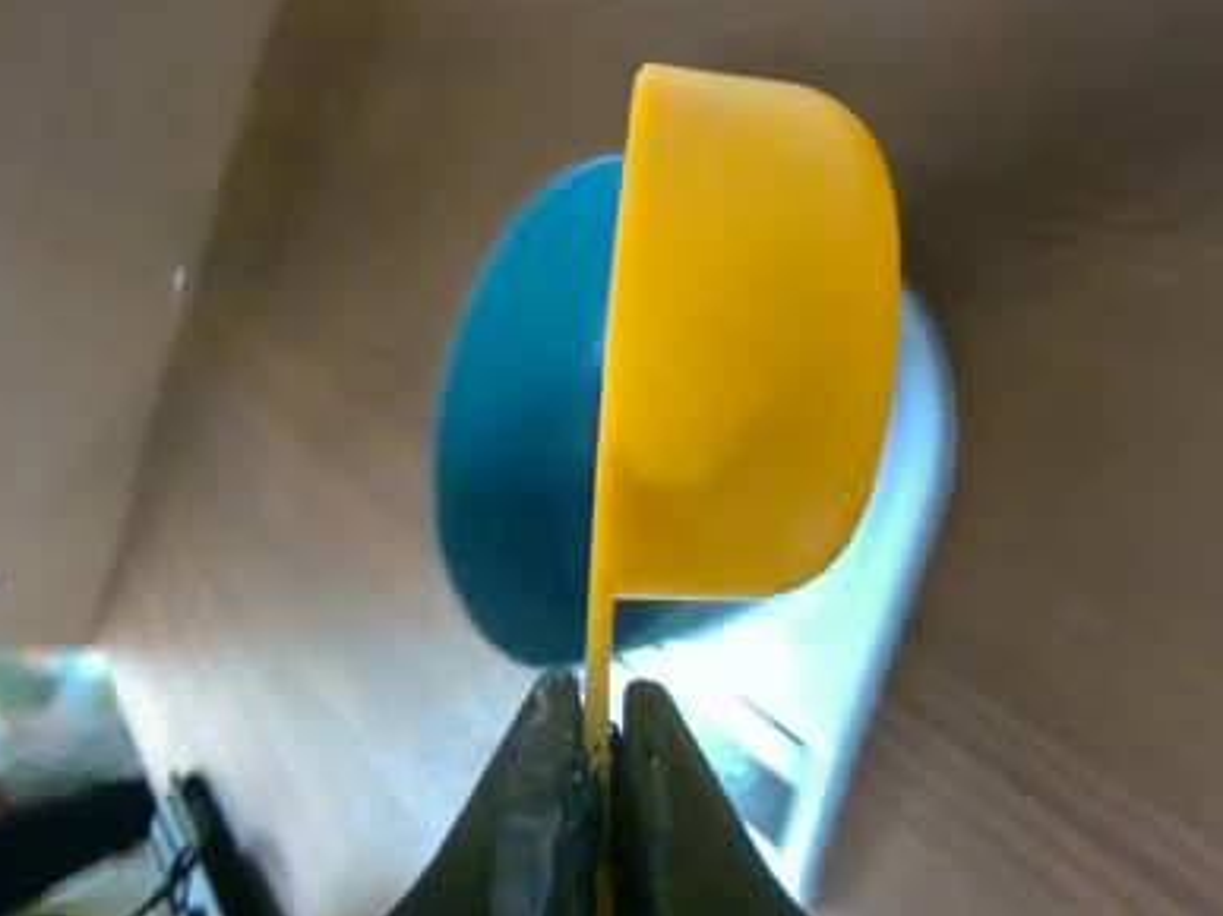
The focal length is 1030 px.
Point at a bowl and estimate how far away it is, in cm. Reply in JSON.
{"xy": [513, 465], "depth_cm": 40.1}
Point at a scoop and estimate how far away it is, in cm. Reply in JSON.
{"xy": [734, 323], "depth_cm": 10.5}
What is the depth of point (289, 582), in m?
0.71
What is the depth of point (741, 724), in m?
0.35
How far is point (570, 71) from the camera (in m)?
0.57
